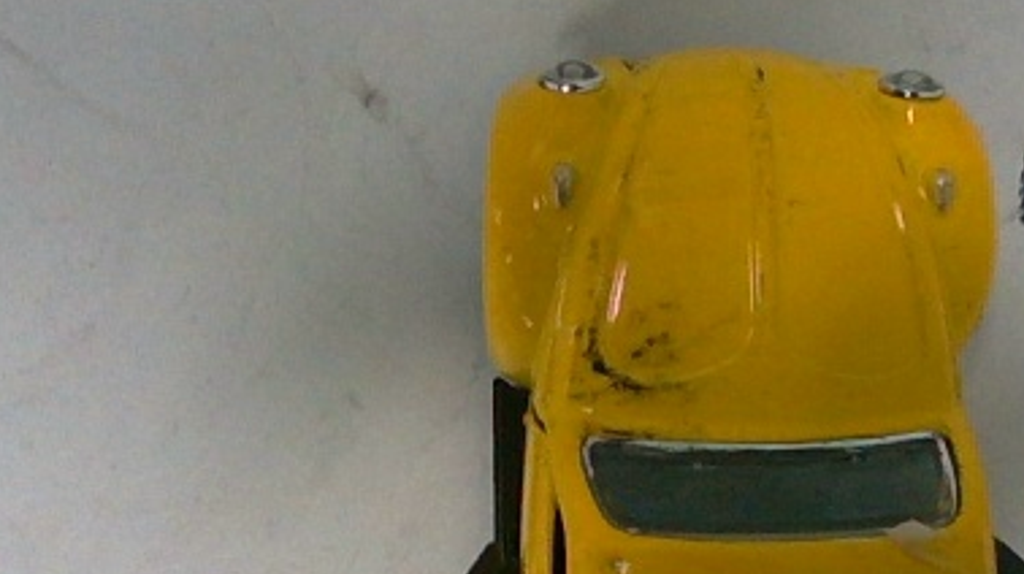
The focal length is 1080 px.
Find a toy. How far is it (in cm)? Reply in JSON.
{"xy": [749, 477], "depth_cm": 8.1}
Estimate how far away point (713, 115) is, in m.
0.089
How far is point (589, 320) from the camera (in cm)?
8.5
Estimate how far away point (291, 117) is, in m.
0.109
